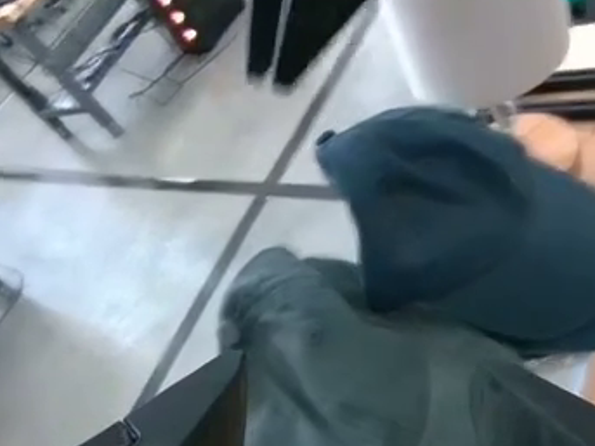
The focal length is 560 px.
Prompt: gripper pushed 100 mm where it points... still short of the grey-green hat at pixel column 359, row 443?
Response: Yes.

